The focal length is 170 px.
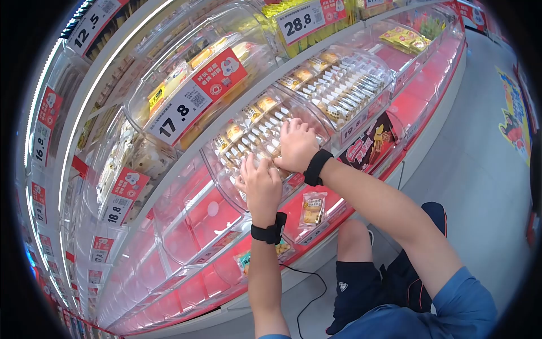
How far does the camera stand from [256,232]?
0.310m

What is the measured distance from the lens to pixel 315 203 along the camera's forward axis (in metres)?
0.567

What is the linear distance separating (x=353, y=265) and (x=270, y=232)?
301 mm

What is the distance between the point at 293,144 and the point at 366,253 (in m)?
0.377

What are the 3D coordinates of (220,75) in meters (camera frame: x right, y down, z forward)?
(-0.087, -0.142, 0.213)

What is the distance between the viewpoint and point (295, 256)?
52.7 cm

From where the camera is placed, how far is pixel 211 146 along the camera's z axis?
465 mm

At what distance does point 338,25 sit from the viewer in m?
0.248

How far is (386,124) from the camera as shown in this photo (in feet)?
1.500

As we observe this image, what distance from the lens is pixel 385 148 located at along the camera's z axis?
0.490m

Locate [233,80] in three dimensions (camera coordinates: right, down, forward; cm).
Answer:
(-7.1, -14.2, 23.2)

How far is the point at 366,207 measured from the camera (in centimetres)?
23.1

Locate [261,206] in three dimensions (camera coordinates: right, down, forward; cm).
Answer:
(-3.4, 6.3, 32.0)

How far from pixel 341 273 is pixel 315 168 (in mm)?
360

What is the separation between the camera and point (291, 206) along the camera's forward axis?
0.799 m
